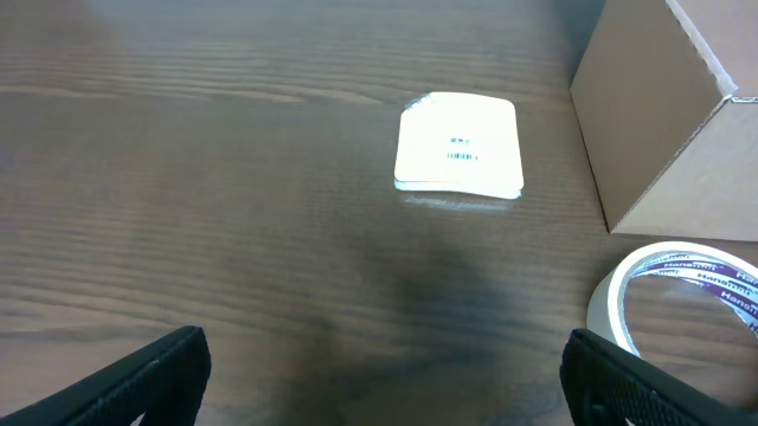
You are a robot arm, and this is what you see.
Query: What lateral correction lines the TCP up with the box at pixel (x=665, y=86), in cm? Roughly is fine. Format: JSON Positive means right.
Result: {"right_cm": 13}
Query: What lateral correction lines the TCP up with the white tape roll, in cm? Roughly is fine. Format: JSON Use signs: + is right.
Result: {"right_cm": 16}
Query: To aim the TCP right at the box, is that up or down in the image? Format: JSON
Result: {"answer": "up"}
